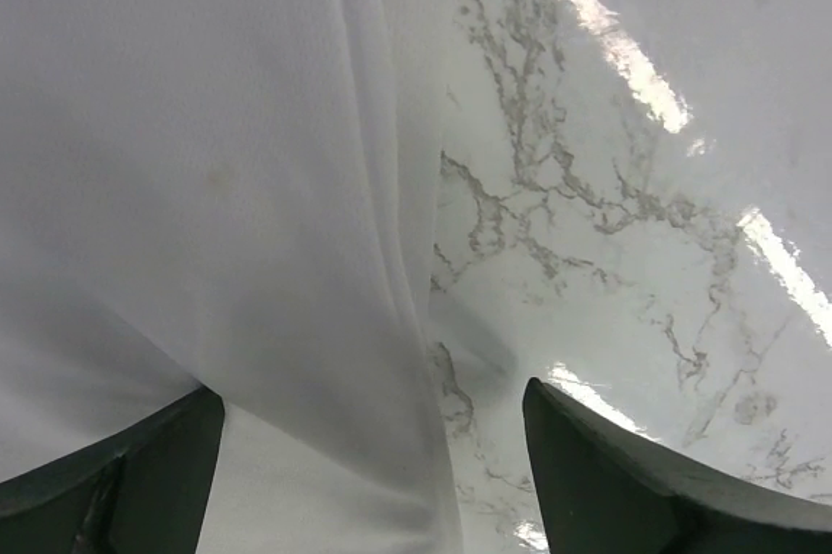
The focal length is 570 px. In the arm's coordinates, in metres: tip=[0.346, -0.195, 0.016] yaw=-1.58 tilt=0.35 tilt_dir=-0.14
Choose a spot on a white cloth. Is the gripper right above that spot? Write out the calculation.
White cloth: pixel (170, 179)
Going straight down, the gripper lands at: (369, 392)
Error right in the picture ≈ -0.043 m
Error up in the picture ≈ 0.058 m
Picture right, in the arm's axes = (cos(yaw), sin(yaw)) = (cos(-1.58), sin(-1.58)) = (-0.009, -1.000)
Picture up, in the arm's axes = (-sin(yaw), cos(yaw)) = (1.000, -0.009)
Move = error right × picture right + error up × picture up = -0.043 × (-0.009, -1.000) + 0.058 × (1.000, -0.009) = (0.058, 0.042) m
Goal = tip + move = (0.346, -0.195) + (0.058, 0.042) = (0.404, -0.153) m
Length of the move = √(0.058² + 0.042²) = 0.072 m
Lined up (within 0.02 m)? 0.072 ≥ 0.02, so no
